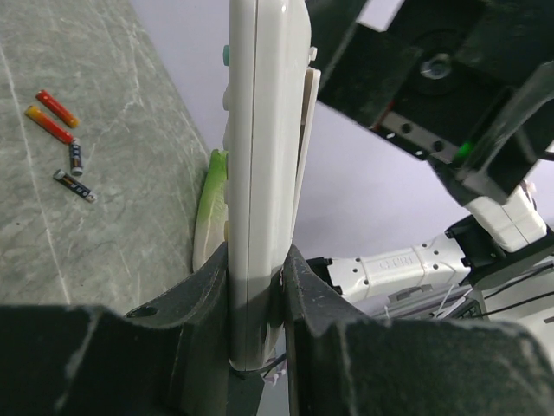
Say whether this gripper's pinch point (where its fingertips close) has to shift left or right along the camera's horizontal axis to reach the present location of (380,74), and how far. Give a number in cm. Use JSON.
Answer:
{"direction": "right", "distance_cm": 6.5}

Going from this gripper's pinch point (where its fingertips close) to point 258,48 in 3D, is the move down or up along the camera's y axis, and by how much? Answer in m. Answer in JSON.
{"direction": "up", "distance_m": 0.055}

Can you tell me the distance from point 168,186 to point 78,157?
0.162m

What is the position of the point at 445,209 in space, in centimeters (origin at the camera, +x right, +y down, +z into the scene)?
(36.6, -0.2, 72.8)

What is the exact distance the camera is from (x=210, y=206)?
0.506m

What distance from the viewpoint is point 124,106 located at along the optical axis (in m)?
0.474

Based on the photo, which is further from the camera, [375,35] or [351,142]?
[351,142]

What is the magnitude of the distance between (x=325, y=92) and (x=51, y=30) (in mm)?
382

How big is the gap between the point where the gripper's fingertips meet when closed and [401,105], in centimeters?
12.0

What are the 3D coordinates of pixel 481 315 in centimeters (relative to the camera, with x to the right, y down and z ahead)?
(41.6, 21.2, 67.8)

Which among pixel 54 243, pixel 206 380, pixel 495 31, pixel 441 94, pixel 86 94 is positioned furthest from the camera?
pixel 86 94

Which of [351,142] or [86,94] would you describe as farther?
[351,142]

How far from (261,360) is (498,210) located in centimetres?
36.4

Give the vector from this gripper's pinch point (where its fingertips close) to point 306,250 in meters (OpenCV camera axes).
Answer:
(0.078, 0.077, 0.643)

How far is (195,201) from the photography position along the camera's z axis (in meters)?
0.551

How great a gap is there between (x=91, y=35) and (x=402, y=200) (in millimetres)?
638

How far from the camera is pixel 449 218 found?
73.1 cm

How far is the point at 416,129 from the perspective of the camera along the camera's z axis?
190 mm

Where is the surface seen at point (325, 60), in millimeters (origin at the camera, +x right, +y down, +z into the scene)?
(27, -80, 179)

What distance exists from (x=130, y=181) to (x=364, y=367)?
0.427 metres

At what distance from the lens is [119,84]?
490mm

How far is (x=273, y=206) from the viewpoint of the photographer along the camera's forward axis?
3.82 inches

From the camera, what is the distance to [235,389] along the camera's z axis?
42.0 centimetres

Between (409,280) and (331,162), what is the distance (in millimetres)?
335

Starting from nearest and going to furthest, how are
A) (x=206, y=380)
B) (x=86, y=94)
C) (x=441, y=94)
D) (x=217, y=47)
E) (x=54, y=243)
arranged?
1. (x=206, y=380)
2. (x=441, y=94)
3. (x=54, y=243)
4. (x=86, y=94)
5. (x=217, y=47)

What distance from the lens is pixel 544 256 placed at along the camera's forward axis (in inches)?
17.02

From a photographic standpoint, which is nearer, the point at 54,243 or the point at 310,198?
the point at 54,243
